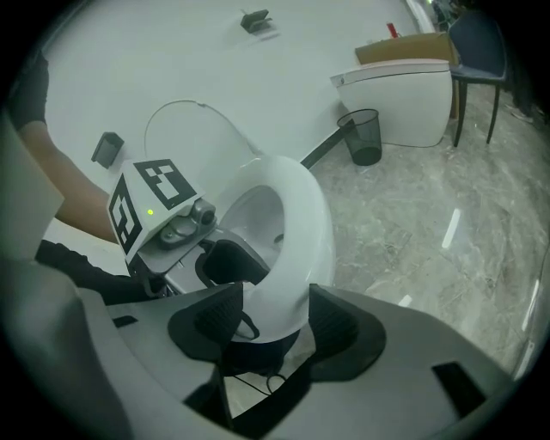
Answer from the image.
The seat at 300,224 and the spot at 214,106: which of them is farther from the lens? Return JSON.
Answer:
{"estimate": "spot at 214,106"}
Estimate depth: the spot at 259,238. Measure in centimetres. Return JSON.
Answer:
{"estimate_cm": 52}
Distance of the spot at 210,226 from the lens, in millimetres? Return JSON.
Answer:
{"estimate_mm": 144}
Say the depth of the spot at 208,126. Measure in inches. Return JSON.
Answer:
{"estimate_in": 15}
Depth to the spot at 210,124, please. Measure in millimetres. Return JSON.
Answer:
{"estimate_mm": 374}
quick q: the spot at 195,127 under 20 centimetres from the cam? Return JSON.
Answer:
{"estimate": false}
